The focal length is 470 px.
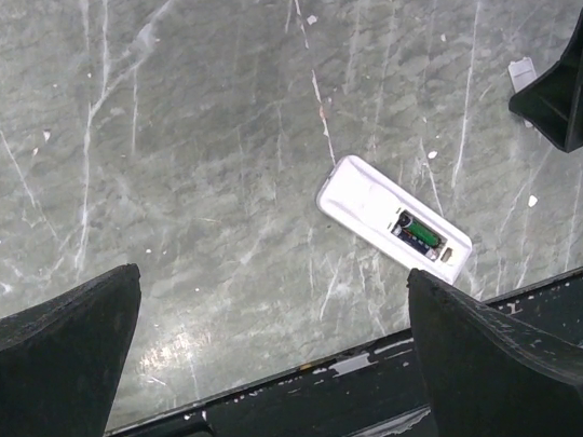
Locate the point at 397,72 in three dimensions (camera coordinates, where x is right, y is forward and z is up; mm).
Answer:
(84, 369, 115)

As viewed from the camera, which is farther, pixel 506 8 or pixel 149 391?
pixel 506 8

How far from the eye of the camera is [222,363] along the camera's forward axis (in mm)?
347

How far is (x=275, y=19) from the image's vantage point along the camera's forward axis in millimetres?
343

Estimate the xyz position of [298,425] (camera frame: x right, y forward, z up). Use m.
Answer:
(0.006, 0.362, -0.162)

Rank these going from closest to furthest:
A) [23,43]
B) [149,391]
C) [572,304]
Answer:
[23,43] → [149,391] → [572,304]

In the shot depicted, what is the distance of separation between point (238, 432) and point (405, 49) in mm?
324

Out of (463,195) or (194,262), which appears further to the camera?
(463,195)

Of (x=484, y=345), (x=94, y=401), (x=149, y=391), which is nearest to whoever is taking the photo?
(x=484, y=345)

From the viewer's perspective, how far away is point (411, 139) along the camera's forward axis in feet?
1.229

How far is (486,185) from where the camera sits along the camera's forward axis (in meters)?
0.394

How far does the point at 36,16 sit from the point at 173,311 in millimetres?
218

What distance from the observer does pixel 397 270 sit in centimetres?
37.8

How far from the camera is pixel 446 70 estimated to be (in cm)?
37.9

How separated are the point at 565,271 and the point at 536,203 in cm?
7.1

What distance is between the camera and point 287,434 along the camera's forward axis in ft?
1.180

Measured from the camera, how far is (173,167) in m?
0.330

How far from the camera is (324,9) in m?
0.351

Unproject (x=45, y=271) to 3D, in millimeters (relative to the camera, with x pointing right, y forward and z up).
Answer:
(-166, 314, -36)

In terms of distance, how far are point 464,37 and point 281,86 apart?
162mm

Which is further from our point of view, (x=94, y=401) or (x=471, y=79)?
(x=471, y=79)

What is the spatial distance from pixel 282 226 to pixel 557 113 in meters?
0.223

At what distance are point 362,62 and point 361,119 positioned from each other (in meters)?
0.044
